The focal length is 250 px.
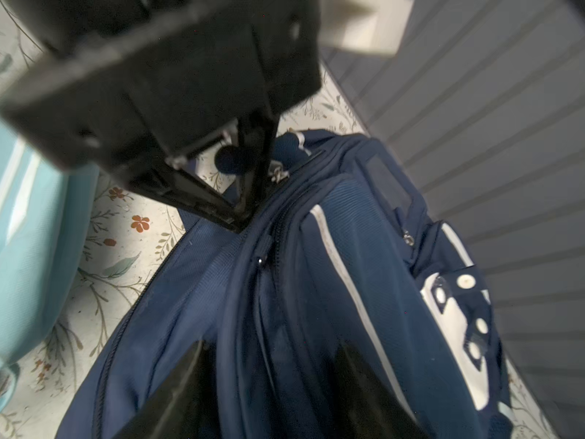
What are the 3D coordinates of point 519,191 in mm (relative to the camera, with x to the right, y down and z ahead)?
(347, -41, 407)

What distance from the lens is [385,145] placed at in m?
0.531

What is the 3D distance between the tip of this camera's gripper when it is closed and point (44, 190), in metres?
0.169

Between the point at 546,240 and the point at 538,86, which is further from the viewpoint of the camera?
the point at 546,240

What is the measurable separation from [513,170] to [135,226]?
52.6 cm

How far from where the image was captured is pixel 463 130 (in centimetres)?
43.3

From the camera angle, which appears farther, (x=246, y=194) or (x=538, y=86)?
(x=538, y=86)

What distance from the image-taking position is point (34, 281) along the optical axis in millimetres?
124

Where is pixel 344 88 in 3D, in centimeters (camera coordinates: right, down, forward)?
(11.4, -27.8, 56.1)

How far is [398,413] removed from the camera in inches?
2.52

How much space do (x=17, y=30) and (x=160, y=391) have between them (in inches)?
14.88

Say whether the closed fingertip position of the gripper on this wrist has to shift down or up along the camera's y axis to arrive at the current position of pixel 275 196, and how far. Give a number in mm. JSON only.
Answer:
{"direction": "up", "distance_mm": 61}

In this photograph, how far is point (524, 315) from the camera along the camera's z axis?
0.451 metres

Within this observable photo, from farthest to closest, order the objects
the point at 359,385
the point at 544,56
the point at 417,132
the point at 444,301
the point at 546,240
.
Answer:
the point at 417,132, the point at 546,240, the point at 544,56, the point at 444,301, the point at 359,385

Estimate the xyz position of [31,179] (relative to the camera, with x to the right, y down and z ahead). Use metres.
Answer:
(-0.181, -0.026, 0.156)

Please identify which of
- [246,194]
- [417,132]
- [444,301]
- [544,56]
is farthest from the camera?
[417,132]

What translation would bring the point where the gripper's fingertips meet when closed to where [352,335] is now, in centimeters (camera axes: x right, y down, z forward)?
(3.5, 0.2, 2.2)

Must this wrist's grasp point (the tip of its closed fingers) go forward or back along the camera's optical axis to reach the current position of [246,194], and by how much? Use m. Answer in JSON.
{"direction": "forward", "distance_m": 0.030}

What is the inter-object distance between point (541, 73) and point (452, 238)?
257mm

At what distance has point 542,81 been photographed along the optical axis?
356mm

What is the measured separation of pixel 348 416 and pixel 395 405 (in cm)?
2.7

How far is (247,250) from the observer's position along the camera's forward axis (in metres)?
0.111

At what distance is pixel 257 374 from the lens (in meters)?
0.089

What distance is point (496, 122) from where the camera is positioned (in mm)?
401

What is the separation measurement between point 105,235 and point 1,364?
11.5 centimetres

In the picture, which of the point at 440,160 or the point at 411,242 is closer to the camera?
the point at 411,242

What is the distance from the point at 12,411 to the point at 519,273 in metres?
0.624
